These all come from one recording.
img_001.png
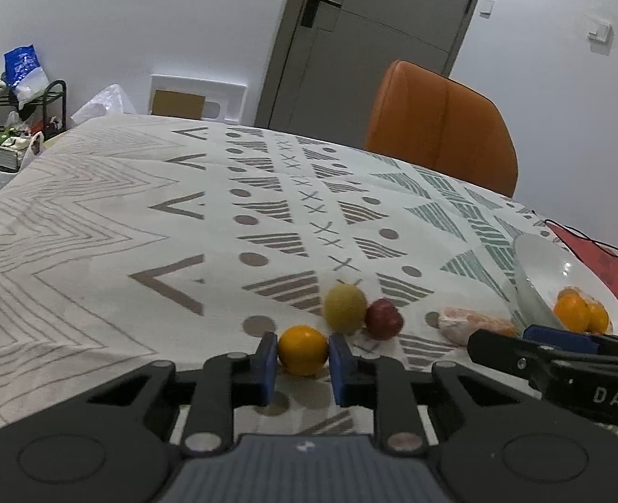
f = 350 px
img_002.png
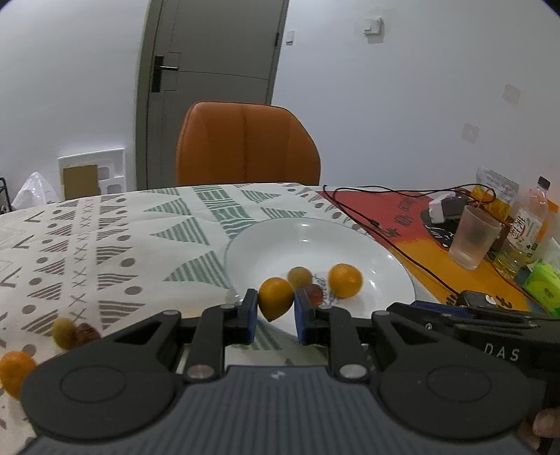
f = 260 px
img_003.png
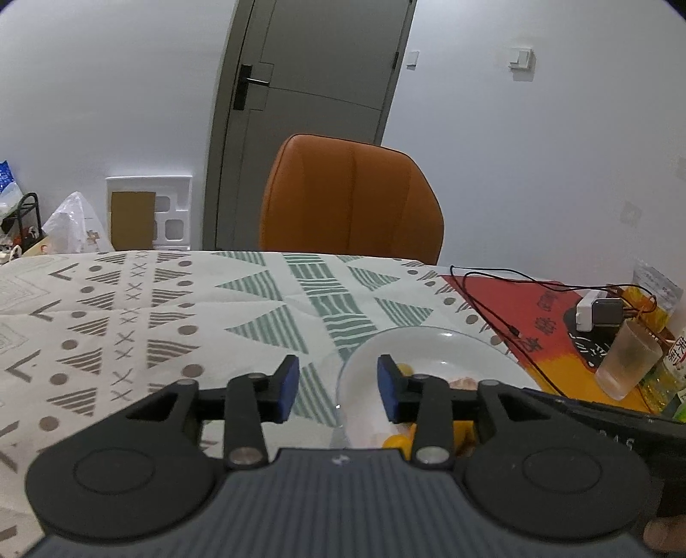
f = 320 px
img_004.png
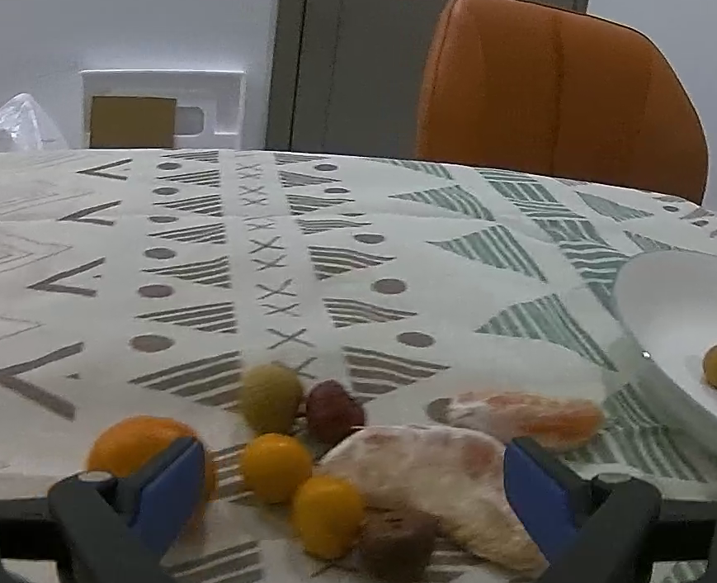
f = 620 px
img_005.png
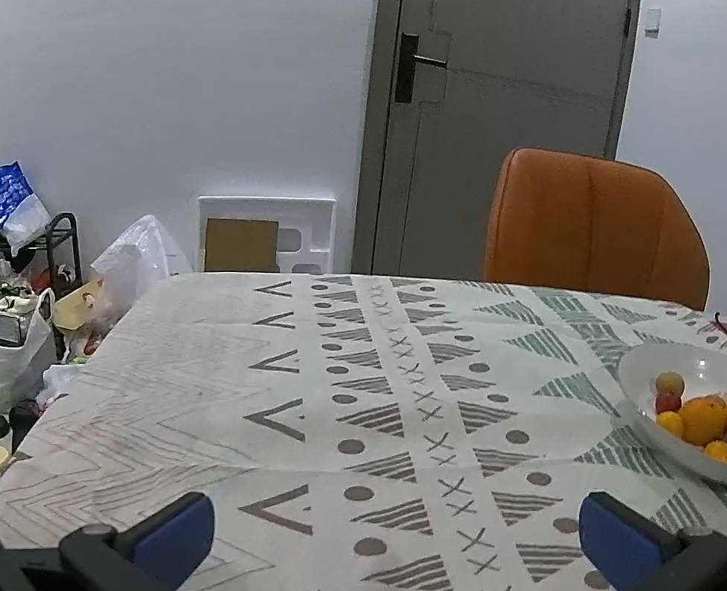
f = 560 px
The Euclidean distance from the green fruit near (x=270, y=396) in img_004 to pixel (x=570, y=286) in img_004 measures 8.7 inches.
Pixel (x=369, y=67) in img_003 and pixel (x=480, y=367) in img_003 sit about 63.5 inches from each other.
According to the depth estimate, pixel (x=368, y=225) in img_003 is 30.3 inches from the camera.
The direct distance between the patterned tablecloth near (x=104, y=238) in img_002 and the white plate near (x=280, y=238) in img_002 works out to 9.0 inches.
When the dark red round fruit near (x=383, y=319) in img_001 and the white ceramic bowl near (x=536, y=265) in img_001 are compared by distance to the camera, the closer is the dark red round fruit.
